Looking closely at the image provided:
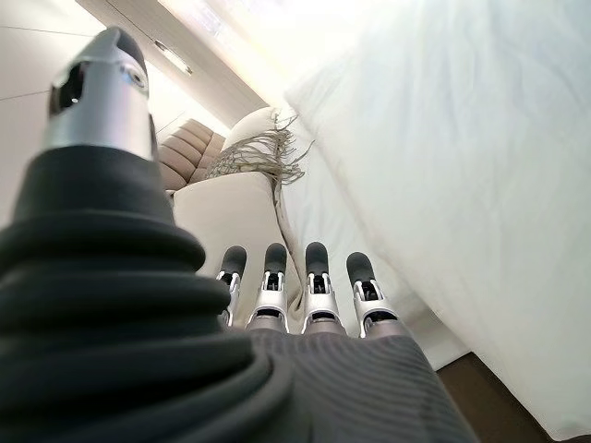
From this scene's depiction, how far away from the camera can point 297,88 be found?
1.104 m

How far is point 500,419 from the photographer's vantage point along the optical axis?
0.362 meters

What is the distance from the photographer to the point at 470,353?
42.0 cm

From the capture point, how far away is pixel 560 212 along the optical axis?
0.231 meters

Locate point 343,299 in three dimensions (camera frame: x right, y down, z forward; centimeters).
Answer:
(10.4, 14.9, 44.3)

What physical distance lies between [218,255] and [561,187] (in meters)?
0.494

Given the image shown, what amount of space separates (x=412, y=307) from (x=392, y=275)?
5.1 cm

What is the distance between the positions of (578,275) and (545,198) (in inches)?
2.40

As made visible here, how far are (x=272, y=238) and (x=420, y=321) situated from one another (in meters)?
0.308

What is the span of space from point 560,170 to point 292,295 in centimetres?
38.6

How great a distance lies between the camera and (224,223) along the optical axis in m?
0.669

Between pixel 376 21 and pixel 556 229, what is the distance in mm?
646

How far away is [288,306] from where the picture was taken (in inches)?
19.65

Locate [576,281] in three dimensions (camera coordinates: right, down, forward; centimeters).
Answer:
(22.4, 5.9, 22.0)

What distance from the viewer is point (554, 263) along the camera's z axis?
0.228m

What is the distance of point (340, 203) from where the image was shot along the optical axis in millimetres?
602

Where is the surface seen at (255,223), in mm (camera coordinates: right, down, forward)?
(-49, 49, 664)

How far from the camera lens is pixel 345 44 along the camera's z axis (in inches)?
32.39
